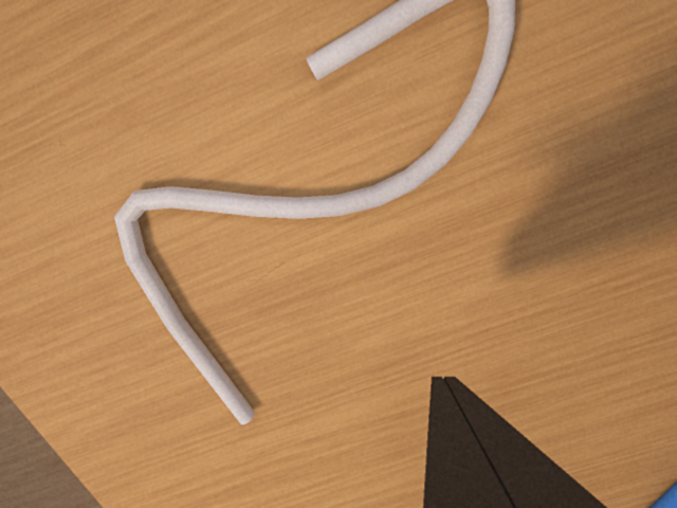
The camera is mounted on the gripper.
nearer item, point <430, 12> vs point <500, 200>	point <430, 12>
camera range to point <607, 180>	0.138 meters
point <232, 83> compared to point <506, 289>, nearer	point <232, 83>
